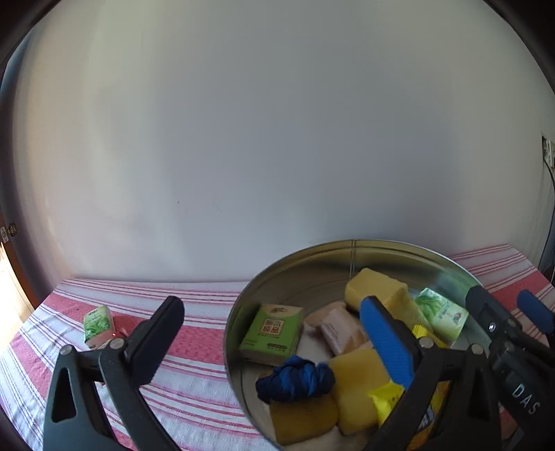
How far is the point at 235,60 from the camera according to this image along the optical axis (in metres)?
0.200

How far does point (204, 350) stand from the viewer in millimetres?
210

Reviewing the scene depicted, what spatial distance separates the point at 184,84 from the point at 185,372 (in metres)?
0.356

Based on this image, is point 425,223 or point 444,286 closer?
point 444,286

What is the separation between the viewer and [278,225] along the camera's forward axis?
0.294m

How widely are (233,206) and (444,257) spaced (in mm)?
286

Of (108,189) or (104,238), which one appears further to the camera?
(104,238)

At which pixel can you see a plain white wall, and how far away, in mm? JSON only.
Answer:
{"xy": [243, 139], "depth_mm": 248}

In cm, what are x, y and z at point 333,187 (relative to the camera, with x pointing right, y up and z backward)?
(8.1, 6.5, -26.6)

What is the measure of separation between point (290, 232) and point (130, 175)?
269mm

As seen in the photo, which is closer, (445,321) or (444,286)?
(445,321)

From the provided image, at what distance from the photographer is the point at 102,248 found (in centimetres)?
34.3

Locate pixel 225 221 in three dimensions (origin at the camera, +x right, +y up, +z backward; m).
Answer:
(-0.067, 0.023, -0.297)

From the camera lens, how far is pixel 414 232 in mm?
280

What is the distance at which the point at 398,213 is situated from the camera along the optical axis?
27.1 centimetres

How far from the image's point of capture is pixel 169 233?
313 millimetres

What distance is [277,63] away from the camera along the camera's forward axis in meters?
0.200

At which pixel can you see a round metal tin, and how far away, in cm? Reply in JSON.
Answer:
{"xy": [239, 312], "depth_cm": 18.8}

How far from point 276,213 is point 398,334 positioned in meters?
0.233
